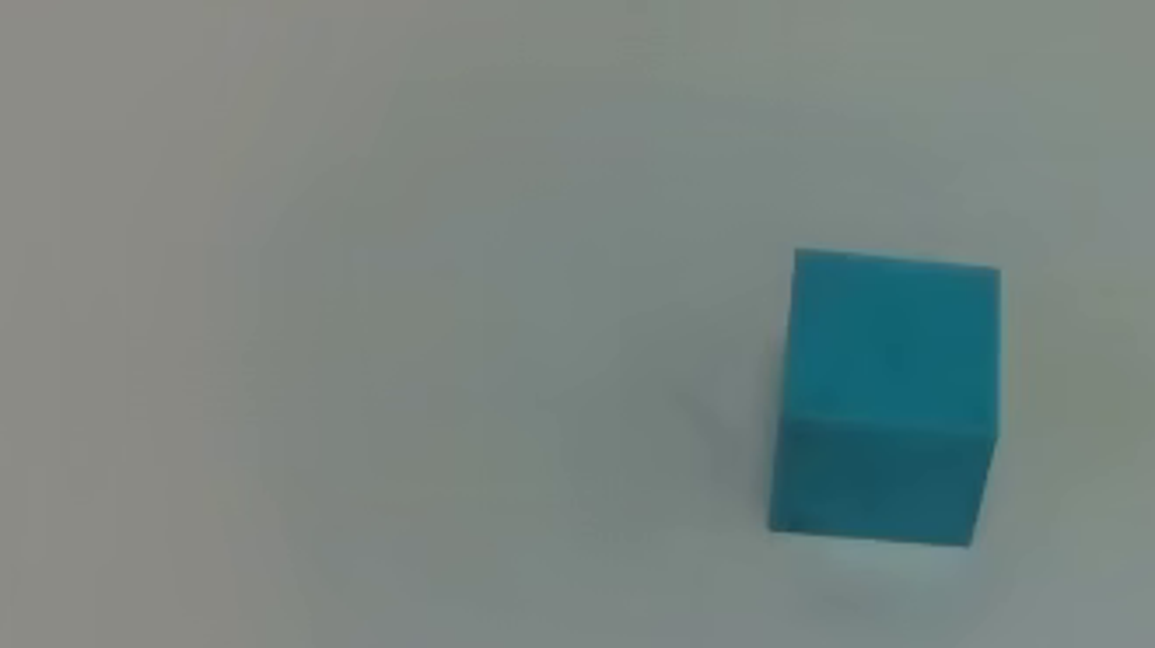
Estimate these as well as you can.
For a 2 cm opening, is the small cyan-blue plain cube at pixel x=887, y=443 narrow enough? Reply YES or NO.
NO
Quick one: depth of the small cyan-blue plain cube at pixel x=887, y=443? A rough figure will do. Tell me briefly.
Its depth is about 36 cm.
